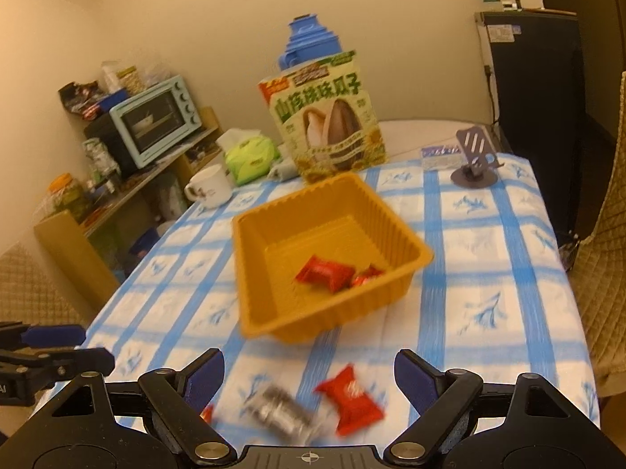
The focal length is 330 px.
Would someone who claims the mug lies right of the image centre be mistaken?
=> Yes.
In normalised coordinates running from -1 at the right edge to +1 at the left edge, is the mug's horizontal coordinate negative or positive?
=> Positive.
